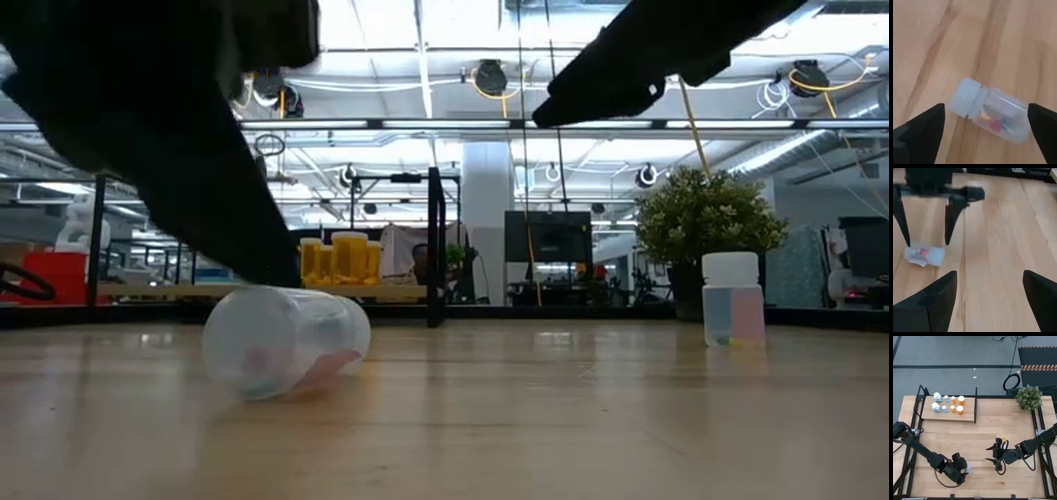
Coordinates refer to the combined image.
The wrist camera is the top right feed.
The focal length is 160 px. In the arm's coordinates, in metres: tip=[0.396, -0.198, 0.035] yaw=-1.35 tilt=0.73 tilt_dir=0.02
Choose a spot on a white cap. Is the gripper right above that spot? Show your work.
White cap: at (966, 96)
Spot straight below the gripper: (976, 118)
Offset right in the picture: about -0.009 m
Offset up in the picture: about 0.017 m
Picture right, in the arm's axes = (cos(yaw), sin(yaw)) = (cos(-1.35), sin(-1.35)) = (0.219, -0.976)
Picture up, in the arm's axes = (-sin(yaw), cos(yaw)) = (0.976, 0.219)
Move = offset right * picture right + offset up * picture up = -0.009 * (0.219, -0.976) + 0.017 * (0.976, 0.219) = (0.015, 0.013) m
Target = tip + move = (0.396, -0.198) + (0.015, 0.013) = (0.411, -0.185) m
Distance to move = sqrt(0.015^2 + 0.013^2) = 0.01985 m
Lined up (within 0.02 m)? 0.01985 < 0.02, so yes
